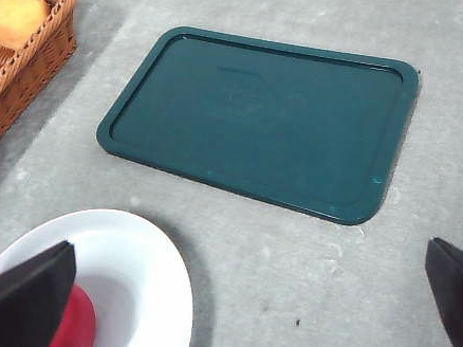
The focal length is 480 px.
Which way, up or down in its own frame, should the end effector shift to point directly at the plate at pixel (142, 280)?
Down.
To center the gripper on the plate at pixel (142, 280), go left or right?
Left.
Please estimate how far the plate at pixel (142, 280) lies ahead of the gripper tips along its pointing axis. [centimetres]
18.9 cm.
